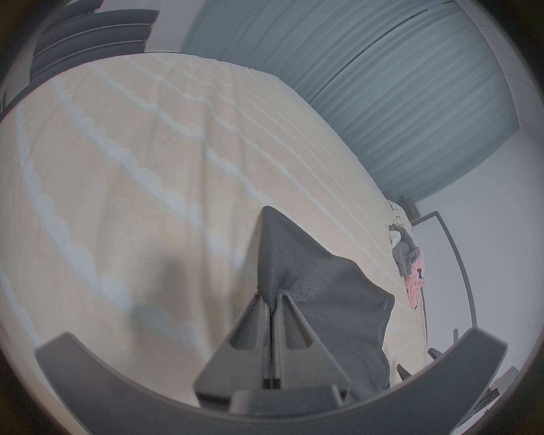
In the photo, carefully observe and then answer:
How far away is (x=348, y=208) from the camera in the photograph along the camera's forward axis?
0.33 meters

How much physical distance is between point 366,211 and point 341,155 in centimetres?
31.8

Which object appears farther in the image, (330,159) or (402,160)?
(402,160)

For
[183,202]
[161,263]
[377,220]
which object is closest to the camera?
[161,263]

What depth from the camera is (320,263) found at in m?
0.17

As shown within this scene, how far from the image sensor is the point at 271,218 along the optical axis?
15.5cm

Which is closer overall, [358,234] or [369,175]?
[358,234]

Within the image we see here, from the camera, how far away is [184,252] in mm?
94

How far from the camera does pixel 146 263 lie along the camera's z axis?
0.07 m

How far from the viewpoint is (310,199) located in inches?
9.23

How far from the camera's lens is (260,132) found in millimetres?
234

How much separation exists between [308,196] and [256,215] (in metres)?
0.12

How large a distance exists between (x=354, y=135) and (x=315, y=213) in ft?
4.70

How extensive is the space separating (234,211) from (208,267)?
0.06m

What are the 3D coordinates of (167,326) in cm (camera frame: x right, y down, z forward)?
(-6.6, 6.8, 6.7)

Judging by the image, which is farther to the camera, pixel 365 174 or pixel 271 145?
pixel 365 174

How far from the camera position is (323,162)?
0.37 metres

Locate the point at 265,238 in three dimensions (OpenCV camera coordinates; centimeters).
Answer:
(-0.6, 1.9, 13.4)

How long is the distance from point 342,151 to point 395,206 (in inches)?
39.06

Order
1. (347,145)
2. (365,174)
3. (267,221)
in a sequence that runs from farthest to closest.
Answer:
(347,145), (365,174), (267,221)

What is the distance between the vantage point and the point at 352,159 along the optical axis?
2.636ft

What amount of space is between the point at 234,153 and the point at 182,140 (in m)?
0.06

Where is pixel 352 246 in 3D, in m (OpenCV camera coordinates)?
(0.157, 0.057, 0.262)
